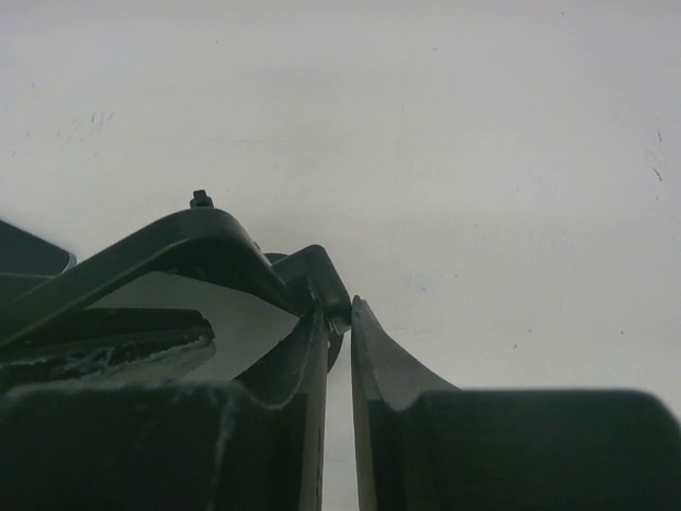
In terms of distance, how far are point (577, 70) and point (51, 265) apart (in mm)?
519

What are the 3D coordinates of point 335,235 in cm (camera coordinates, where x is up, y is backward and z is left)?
(2.1, -35.0, 0.5)

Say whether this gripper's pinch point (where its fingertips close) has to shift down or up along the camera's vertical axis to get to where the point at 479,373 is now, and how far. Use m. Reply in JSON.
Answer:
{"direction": "down", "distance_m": 0.062}

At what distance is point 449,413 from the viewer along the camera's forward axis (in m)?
0.033

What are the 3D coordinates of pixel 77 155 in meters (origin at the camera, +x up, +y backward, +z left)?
(0.107, -0.417, 0.268)

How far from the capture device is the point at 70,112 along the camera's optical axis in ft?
1.458

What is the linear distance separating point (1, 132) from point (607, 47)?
63.5cm

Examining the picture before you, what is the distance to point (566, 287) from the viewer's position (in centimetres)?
31.2

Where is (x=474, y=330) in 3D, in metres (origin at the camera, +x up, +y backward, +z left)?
(-0.051, -0.306, -0.098)

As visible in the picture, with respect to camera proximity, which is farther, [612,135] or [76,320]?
[612,135]

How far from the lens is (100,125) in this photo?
0.432 m

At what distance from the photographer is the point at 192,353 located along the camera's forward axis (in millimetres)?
144

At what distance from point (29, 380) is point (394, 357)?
82 mm

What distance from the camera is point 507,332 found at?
0.303m

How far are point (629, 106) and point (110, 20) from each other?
1.920 feet

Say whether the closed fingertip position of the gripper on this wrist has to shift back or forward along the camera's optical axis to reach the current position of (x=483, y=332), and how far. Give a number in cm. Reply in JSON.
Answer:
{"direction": "forward", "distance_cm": 15.5}

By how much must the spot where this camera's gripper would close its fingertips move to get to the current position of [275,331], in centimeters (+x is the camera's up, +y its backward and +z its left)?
(-1.0, -1.2, 2.5)

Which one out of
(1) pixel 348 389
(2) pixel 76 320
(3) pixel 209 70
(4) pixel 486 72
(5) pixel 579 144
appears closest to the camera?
(2) pixel 76 320

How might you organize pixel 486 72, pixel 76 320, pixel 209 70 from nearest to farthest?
pixel 76 320 < pixel 486 72 < pixel 209 70

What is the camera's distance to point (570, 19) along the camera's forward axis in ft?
1.416

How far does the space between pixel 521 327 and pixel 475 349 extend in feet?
0.128

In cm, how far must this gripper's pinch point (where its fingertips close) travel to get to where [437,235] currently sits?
21.1

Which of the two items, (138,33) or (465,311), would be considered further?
(138,33)

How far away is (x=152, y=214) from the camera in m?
0.378

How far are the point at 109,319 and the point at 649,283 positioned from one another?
1.159 ft

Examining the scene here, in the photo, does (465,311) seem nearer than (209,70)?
Yes

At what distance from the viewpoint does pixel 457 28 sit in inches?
17.41
